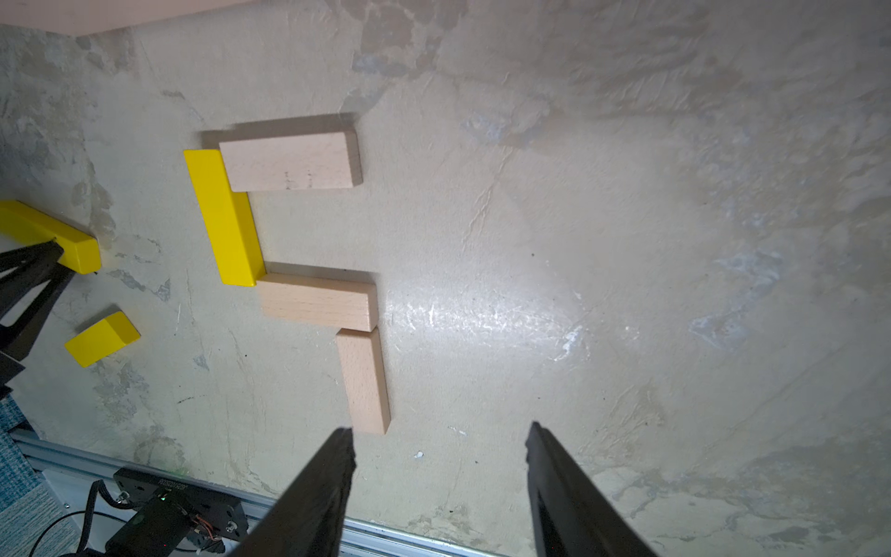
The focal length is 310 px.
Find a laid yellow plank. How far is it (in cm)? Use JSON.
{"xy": [112, 333], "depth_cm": 30.1}
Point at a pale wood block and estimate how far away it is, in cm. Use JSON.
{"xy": [326, 302], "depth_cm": 22.5}
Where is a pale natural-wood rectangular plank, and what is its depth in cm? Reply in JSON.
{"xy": [313, 161], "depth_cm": 18.8}
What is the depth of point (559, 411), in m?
0.229
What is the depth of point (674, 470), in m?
0.225
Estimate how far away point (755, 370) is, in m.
0.186
